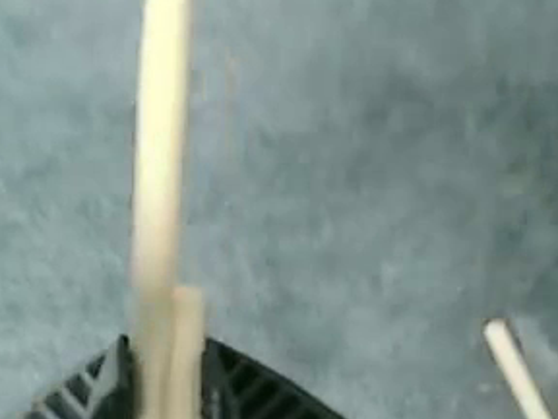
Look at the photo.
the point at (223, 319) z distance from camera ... 24.6 centimeters
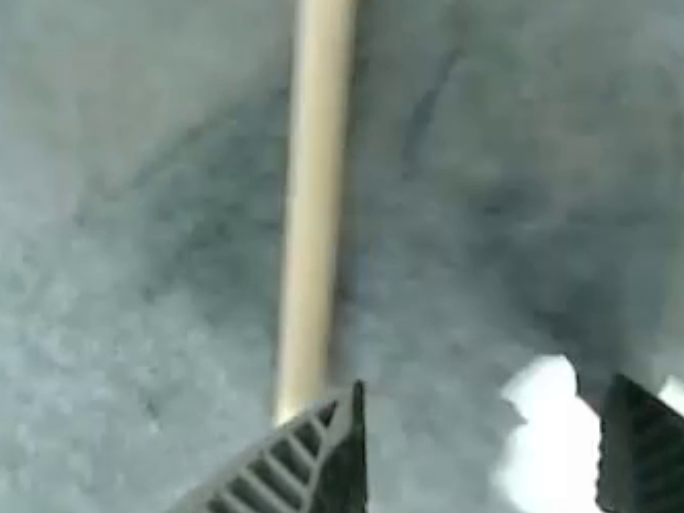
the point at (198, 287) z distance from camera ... 13.8 centimeters
